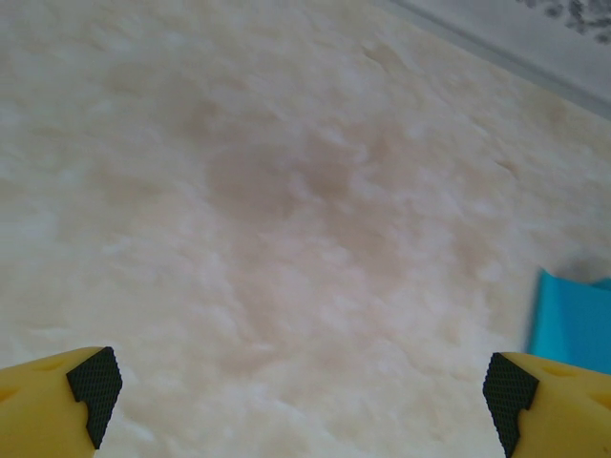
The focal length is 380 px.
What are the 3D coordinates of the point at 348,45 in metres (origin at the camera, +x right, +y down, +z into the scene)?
(0.046, -0.172, 0.344)

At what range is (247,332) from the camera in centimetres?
25.3

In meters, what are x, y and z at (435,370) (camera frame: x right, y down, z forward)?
(0.101, 0.102, 0.275)

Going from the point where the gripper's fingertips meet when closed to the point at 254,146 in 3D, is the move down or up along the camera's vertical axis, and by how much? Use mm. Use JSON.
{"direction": "up", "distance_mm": 101}

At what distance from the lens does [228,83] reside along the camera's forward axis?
304mm

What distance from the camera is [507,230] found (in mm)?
326

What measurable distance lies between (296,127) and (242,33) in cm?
9.8

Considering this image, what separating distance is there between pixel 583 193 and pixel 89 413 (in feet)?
1.414

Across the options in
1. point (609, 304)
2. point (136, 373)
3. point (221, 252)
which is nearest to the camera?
point (136, 373)

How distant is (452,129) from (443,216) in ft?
0.290

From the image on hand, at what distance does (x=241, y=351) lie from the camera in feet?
0.814

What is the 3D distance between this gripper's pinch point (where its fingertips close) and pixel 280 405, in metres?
0.170

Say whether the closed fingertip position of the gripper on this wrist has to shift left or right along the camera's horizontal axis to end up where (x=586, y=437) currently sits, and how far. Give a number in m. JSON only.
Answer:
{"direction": "right", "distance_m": 0.048}

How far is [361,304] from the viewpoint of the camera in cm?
27.6

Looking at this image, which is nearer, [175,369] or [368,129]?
[175,369]

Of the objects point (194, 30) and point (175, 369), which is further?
point (194, 30)

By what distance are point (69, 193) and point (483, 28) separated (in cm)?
40.7

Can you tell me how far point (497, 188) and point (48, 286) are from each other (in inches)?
14.15

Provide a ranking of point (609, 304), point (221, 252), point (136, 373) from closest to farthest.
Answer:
point (136, 373), point (221, 252), point (609, 304)

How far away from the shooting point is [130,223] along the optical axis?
0.837 ft

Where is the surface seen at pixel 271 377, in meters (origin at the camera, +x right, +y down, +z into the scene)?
(-0.018, 0.096, 0.248)

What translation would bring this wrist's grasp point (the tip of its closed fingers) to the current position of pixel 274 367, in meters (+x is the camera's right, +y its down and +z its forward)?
(-0.017, 0.056, 0.156)

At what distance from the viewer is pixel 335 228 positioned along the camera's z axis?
0.949 ft

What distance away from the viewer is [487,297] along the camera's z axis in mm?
302

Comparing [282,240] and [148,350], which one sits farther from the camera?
[282,240]

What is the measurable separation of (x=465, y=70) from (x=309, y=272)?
0.264m

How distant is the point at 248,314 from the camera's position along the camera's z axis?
25.6 centimetres
